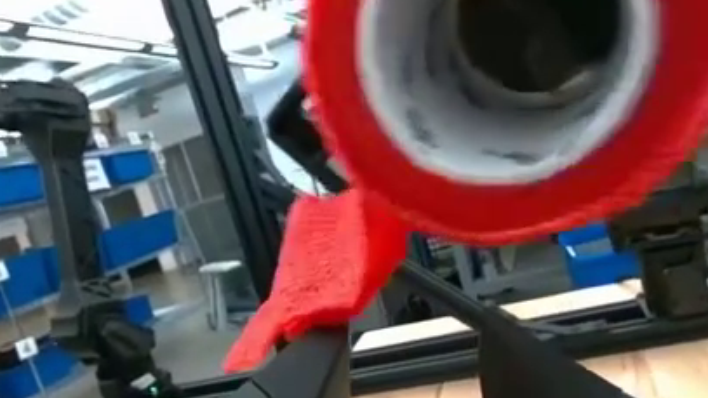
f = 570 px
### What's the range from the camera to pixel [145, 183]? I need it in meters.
Roughly 3.858 meters

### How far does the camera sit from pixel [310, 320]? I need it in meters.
Roughly 0.100 meters

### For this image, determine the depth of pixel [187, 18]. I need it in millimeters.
Roughly 536 millimeters

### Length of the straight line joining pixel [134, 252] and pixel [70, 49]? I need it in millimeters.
Roughly 1709 millimeters

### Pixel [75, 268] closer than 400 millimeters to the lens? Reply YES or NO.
NO

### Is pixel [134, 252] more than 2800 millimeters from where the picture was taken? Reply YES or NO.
YES

